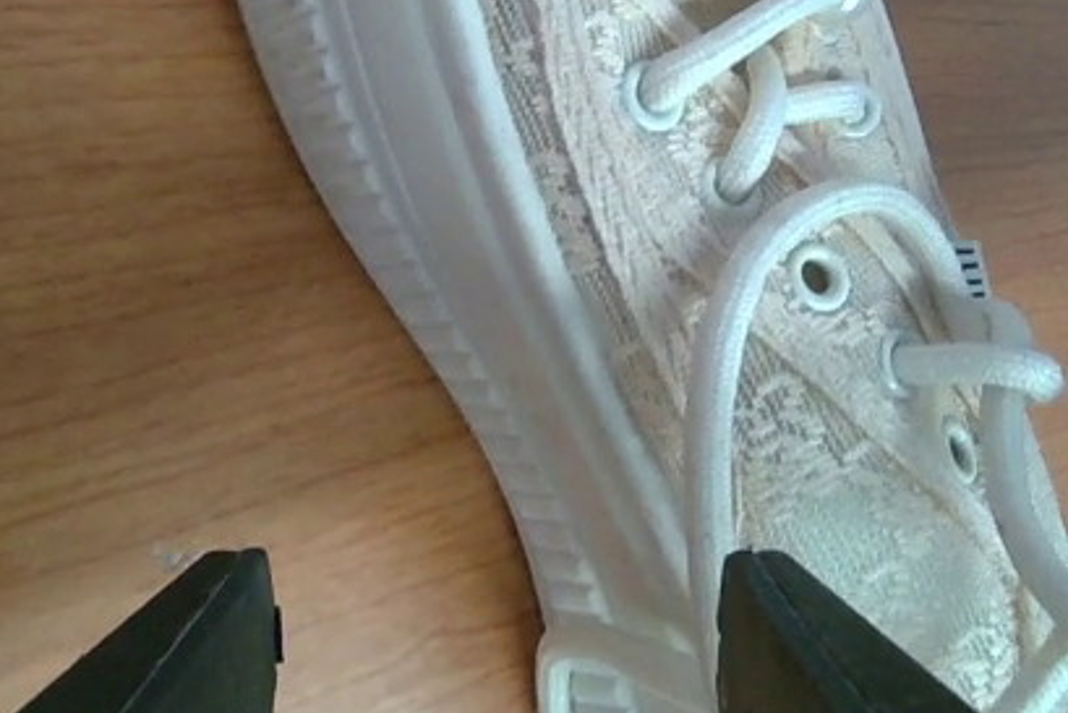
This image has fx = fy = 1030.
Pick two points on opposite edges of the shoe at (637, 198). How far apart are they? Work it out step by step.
Actual span ≈ 8.8 cm
Opposite edges: (388, 295), (910, 94)
Span in pixels = sqrt((910 - 388)^2 + (295 - 94)^2) = 559 px
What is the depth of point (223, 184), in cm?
14.6
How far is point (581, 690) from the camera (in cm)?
15.6
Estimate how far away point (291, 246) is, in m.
0.150
